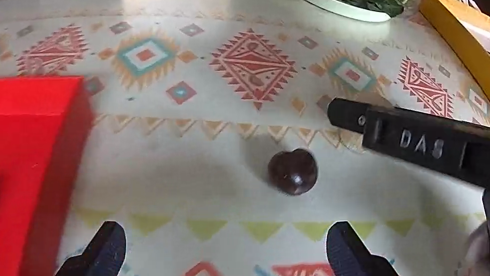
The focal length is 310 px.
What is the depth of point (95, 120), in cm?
20.1
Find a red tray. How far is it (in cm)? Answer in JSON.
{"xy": [7, 142], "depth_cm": 17.6}
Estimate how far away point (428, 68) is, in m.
0.30
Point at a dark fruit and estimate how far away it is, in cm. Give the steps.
Pixel: (292, 171)
Edges: (269, 177), (317, 168)
Apparent size = √((317 - 269)² + (177 - 168)²) = 49 px
Physical size ≈ 2.8 cm
Depth = focal length · physical size / apparent size = 310 · 2.8 / 49 = 17.7 cm
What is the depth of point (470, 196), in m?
0.19
